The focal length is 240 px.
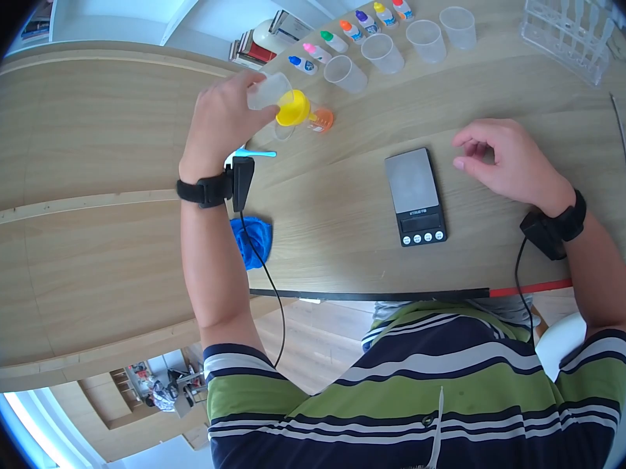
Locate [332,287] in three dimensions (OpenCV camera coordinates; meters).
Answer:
(0.037, 0.102, 0.459)

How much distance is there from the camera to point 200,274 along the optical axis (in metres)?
0.282

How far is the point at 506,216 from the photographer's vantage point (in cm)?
24.2

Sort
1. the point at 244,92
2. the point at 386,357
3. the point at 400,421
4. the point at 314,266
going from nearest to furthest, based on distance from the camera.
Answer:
1. the point at 400,421
2. the point at 244,92
3. the point at 386,357
4. the point at 314,266

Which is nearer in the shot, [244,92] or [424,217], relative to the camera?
[244,92]

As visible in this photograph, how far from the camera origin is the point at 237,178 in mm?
283

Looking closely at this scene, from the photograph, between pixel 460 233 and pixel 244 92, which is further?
pixel 460 233

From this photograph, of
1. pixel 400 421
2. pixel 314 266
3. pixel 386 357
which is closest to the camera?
pixel 400 421

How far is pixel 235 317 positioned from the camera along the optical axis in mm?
314

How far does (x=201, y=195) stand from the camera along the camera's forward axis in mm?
247

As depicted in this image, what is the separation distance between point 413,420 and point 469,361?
0.319 feet

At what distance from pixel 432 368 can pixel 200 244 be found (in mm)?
311

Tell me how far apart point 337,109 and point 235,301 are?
0.366m

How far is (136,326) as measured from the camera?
1.762ft

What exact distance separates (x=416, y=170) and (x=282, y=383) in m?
0.355

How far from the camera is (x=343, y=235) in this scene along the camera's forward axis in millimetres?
426

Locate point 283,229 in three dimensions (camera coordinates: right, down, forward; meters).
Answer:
(-0.063, -0.012, 0.515)

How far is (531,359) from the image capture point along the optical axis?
17.8 cm

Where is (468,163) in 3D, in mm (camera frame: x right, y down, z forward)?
(181, -85, 231)

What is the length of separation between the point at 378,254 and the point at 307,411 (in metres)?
0.263

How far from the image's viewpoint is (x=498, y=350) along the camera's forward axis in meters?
0.194

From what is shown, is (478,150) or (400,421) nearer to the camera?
(400,421)

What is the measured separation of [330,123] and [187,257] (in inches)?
12.93
